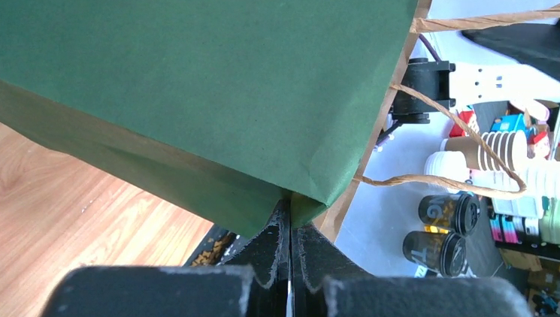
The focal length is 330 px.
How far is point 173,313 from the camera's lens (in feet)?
0.101

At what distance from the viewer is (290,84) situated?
109 mm

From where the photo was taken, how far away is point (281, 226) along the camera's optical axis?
0.107m

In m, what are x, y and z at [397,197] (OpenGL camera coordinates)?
(0.238, -0.079, -0.647)

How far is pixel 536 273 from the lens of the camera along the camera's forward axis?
4152 millimetres

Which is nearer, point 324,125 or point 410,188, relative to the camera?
point 324,125

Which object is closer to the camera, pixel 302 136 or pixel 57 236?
pixel 302 136

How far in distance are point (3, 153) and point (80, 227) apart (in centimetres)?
8.3

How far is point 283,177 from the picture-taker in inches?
4.00

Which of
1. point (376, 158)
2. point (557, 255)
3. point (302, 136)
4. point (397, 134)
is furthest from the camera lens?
point (557, 255)

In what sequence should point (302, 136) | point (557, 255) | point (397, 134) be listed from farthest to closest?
point (557, 255) > point (397, 134) > point (302, 136)

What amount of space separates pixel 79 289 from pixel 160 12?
0.113m

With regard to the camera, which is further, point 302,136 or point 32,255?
point 32,255

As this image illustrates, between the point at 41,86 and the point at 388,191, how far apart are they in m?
0.591

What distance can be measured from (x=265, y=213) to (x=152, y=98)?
6.2 cm

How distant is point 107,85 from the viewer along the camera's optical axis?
0.117 meters

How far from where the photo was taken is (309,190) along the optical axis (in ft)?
0.329

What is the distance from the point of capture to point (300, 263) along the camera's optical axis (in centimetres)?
7.8

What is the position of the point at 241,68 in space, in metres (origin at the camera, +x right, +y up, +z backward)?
(-0.013, 0.031, -0.112)

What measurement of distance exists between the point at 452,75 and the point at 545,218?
386.1cm

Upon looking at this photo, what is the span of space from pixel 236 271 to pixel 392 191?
25.38 inches

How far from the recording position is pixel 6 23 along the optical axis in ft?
0.417

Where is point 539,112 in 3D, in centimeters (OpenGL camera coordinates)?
(283.1, 50.6, -340.0)
